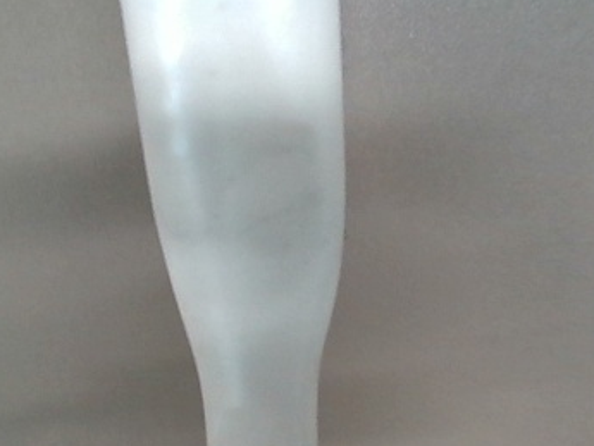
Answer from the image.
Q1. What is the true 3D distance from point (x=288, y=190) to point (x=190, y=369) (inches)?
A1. Roughly 5.3 inches in a straight line.

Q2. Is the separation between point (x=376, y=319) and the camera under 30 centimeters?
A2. yes

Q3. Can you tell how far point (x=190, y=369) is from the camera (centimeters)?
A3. Point (x=190, y=369) sits about 24.2 centimeters away.

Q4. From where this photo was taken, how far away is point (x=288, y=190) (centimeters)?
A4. Depth: 12.8 centimeters.

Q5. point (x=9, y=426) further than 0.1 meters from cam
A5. yes

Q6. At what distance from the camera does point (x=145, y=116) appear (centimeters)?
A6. That's 13.0 centimeters.

